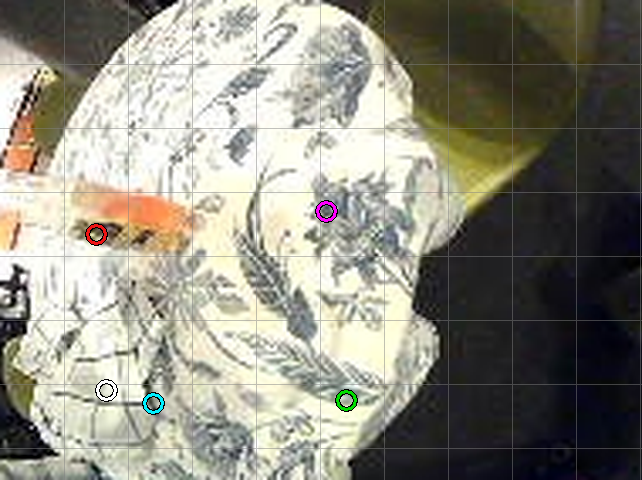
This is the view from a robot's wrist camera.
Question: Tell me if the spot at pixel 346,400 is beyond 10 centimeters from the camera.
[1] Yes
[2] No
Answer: [1] Yes

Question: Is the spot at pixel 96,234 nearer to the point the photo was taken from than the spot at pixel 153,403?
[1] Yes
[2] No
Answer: [1] Yes

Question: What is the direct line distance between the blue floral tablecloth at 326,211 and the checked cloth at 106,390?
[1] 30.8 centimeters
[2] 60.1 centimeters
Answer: [1] 30.8 centimeters

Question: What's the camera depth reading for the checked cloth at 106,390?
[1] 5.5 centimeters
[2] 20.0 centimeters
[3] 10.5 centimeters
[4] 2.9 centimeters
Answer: [2] 20.0 centimeters

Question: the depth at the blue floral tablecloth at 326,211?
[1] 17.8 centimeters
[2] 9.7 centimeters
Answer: [1] 17.8 centimeters

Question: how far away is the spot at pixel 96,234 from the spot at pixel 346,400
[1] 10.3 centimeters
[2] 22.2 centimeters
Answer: [2] 22.2 centimeters

